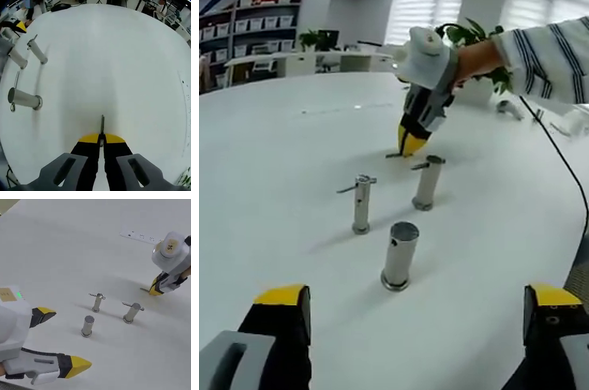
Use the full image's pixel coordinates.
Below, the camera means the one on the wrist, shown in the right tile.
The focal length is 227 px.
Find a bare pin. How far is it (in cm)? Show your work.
Position in the image: (401, 255)
Edges: (386, 253), (412, 258)
Size in the image = sqrt((412 - 386)^2 + (258 - 253)^2) = 26 px
Real size: about 1.9 cm
Depth = focal length * real size / size in the image = 227 * 1.9 / 26 = 16.6 cm
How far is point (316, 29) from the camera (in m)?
3.598
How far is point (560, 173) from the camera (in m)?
0.468
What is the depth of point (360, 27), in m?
3.792
